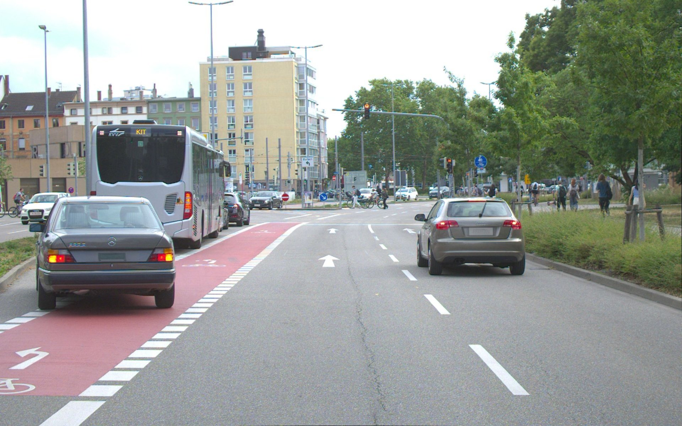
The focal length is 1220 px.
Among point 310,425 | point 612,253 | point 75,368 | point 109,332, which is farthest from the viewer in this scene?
point 612,253

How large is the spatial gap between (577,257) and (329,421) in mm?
16996

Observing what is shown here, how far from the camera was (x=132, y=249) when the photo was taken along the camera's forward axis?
14319 mm

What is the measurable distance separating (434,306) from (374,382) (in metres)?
6.50

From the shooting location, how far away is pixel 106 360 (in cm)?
1090

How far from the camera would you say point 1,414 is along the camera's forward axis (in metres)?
8.22

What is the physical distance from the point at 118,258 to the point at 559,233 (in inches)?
512

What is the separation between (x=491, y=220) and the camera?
21.4 m

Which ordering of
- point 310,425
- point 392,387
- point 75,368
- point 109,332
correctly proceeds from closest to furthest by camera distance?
point 310,425 < point 392,387 < point 75,368 < point 109,332

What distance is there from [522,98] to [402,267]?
38.9 ft

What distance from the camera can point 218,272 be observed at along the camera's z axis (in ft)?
73.9

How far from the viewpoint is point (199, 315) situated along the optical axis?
14886 mm

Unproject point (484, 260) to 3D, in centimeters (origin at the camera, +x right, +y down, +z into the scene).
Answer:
(256, 90, 2140)

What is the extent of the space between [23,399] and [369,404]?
2.50m

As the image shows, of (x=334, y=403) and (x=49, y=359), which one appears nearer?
(x=334, y=403)

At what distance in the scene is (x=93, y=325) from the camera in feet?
45.0

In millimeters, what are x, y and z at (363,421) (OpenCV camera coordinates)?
(166, 1404, 8069)

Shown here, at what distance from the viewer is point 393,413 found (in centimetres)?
840

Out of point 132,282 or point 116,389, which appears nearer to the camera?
point 116,389

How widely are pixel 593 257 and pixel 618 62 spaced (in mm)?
4106

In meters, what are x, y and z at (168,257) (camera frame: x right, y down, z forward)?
(-1.98, 0.56, 14.14)

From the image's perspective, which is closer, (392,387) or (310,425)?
(310,425)

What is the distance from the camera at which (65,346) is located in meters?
11.9
